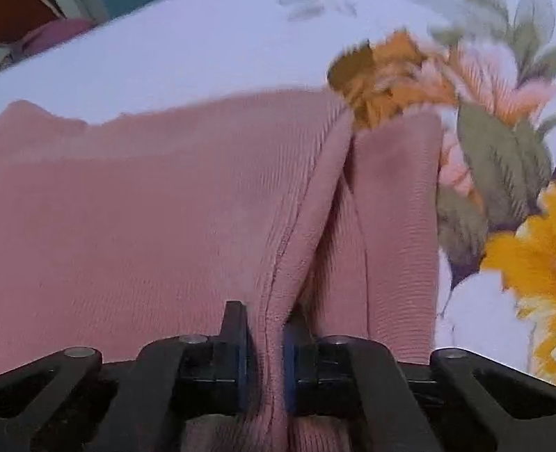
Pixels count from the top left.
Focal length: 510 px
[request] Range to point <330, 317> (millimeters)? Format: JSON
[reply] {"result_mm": 153}
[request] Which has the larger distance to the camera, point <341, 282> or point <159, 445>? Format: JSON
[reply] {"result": "point <341, 282>"}
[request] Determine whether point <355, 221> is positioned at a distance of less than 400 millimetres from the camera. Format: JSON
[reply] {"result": true}
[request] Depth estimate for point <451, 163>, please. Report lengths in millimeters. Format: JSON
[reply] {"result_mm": 206}
